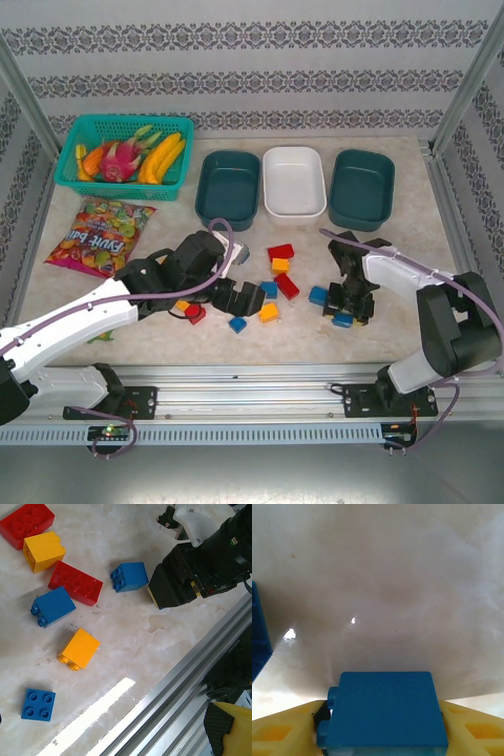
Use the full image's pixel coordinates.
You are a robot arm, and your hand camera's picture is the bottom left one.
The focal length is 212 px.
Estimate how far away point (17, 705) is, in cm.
23.8
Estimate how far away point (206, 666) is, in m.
0.361
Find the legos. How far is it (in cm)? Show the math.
Location: (78, 648)
Endpoints: (68, 643), (90, 659)
Size in the image = √((90 - 68)² + (659 - 643)²) = 27 px
True size ≈ 3.2 cm
Distance = focal length × true size / size in the image = 212 × 3.2 / 27 = 25.1 cm
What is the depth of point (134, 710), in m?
0.294
